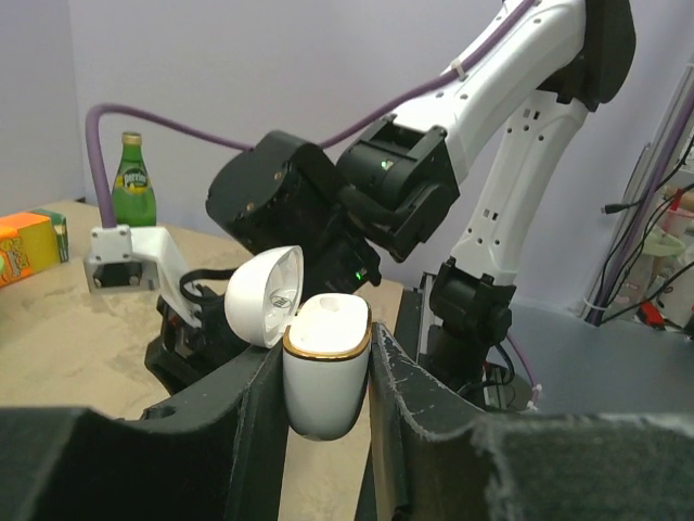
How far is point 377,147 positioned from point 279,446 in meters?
0.231

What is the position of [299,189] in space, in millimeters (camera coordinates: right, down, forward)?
(-29, -40, 226)

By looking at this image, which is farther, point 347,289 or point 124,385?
point 124,385

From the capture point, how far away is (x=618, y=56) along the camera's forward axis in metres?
0.374

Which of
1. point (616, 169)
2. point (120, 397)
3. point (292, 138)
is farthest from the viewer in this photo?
point (616, 169)

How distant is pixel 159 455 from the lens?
1.72 inches

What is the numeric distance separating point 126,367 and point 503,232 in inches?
16.72

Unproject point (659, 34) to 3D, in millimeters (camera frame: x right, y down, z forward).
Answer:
(433, -325, 593)

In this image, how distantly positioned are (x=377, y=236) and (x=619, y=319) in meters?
0.680

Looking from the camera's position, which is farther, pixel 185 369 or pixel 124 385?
pixel 124 385

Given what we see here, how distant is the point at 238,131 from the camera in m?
0.770

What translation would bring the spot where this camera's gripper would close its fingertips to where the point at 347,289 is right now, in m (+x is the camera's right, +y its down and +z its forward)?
(0.004, -0.008, 0.133)

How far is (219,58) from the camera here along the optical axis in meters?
0.728

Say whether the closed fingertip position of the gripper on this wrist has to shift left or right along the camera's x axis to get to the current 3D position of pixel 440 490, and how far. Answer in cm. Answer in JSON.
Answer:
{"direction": "right", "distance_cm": 1.7}

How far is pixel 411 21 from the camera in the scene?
646 mm

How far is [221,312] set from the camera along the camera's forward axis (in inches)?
11.13

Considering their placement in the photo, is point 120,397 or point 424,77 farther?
point 424,77

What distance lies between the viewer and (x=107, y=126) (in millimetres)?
824

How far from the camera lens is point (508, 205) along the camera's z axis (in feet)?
1.402

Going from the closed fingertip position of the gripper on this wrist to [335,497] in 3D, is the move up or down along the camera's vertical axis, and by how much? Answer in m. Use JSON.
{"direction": "down", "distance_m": 0.176}

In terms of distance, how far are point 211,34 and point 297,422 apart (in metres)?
0.781

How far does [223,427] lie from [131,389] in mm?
432

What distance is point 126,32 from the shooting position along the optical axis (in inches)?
29.34

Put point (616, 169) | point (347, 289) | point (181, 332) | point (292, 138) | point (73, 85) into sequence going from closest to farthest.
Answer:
point (292, 138), point (181, 332), point (347, 289), point (616, 169), point (73, 85)

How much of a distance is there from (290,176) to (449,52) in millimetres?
546

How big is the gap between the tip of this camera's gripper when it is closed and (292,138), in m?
0.129

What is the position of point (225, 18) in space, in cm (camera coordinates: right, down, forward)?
(-21.6, -41.1, 70.2)
